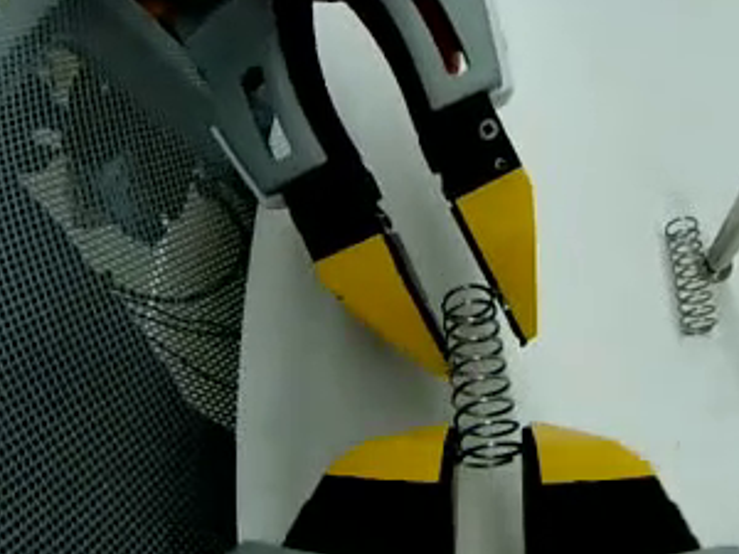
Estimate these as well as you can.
Tell me the depth offset from the spot at (649, 419) to the spot at (289, 360). (in centimetres) Reply in plain English.

Something like 5.2 cm.

Estimate, in the real 3D scene, the distance from the spot at (456, 195) to the spot at (240, 459). (in centimetres) Reply in plain English.

~14.7 cm

The spot at (589, 70): more than 12 cm from the lens or not?

Yes

Need to know if the spot at (639, 225) is further from the camera than the spot at (456, 195).

Yes

How long would a straight line from the spot at (649, 419) to the spot at (639, 225) be (centimetres)? Reply in plain English.

My estimate is 9.0 cm.

Tell me the distance between the spot at (289, 360) and the spot at (589, 70). (in centimetres) Reply in plain English.

It's about 22.7 cm.

What's the depth to the spot at (92, 124) (centimetres)? Reply in plain English.

It's 23.4 cm away.

